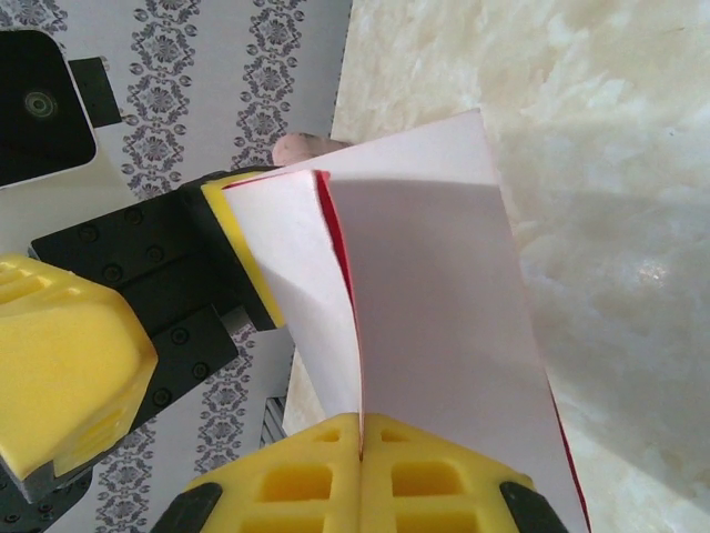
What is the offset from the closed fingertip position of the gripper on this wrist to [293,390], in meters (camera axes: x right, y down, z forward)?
(-0.089, 0.134, 0.529)

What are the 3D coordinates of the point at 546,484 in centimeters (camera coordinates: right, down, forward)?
(5.9, 6.6, 13.3)

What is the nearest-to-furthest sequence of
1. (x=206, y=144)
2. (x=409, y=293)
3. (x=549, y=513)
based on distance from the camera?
(x=549, y=513)
(x=409, y=293)
(x=206, y=144)

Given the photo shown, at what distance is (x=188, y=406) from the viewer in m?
0.660

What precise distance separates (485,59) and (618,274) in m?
0.194

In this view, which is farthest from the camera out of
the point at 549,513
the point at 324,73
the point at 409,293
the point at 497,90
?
the point at 324,73

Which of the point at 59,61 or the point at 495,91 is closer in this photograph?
the point at 59,61

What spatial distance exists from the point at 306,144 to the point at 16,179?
0.347m

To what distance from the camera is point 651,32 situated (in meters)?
0.224

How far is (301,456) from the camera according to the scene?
0.072 m

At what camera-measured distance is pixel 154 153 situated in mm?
553

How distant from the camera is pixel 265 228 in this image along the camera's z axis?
125 mm

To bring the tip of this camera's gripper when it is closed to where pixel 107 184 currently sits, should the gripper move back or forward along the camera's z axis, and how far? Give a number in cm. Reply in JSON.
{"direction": "forward", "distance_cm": 6.3}

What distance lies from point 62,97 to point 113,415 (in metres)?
0.113

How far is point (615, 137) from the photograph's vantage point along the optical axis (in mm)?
237

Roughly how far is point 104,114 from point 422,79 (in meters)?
0.311

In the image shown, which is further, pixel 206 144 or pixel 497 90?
pixel 206 144

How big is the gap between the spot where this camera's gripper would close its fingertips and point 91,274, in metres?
0.106

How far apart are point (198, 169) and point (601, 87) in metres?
0.486

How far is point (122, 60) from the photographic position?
512mm

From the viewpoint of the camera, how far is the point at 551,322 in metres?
0.264

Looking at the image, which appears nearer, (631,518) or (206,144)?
(631,518)

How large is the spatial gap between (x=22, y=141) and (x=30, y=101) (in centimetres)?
1.3

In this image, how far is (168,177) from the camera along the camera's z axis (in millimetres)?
567

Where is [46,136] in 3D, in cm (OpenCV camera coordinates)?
(-10.0, -4.4, 14.0)

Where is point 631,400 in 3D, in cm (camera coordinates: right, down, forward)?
(14.1, 6.6, 22.0)

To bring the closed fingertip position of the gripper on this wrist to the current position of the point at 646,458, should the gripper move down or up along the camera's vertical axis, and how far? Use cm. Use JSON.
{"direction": "down", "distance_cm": 5.7}
